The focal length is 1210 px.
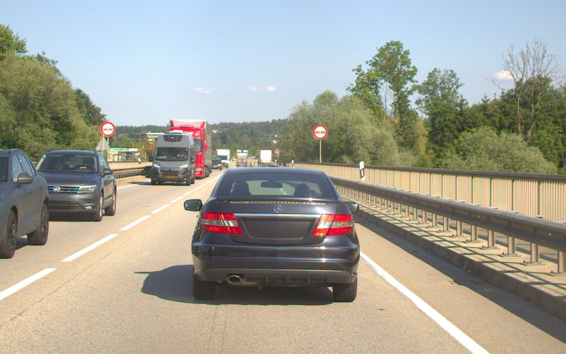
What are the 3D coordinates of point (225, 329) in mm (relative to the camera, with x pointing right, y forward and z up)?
(-519, 10844, -1364)

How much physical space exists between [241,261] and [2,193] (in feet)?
22.9

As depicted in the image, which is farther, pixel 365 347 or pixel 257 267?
pixel 257 267

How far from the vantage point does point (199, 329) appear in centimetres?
1077

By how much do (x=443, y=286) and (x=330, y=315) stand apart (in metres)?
3.42

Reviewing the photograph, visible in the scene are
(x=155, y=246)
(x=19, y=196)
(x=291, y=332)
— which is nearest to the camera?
(x=291, y=332)

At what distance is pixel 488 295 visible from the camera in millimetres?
13967

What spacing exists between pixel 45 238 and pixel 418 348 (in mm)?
11044

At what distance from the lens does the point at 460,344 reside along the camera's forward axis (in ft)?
33.4

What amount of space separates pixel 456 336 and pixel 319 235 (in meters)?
1.51

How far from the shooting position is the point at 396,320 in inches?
459

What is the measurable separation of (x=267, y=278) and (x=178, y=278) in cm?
458

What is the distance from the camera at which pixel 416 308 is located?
500 inches

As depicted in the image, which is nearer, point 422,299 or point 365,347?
point 365,347

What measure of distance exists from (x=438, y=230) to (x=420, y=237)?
84.4 inches

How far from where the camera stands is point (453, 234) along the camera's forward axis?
21.8 metres

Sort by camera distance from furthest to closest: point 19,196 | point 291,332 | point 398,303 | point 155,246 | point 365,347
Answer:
1. point 155,246
2. point 19,196
3. point 398,303
4. point 291,332
5. point 365,347

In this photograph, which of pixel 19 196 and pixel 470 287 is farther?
pixel 19 196

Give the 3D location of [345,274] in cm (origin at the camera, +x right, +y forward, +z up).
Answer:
(57, 1106, -88)

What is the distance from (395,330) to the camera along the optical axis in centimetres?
1099

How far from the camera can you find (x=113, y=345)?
32.2 feet

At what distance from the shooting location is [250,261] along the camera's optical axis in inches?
436

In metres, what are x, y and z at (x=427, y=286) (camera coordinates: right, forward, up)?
(1.78, 14.91, -1.35)
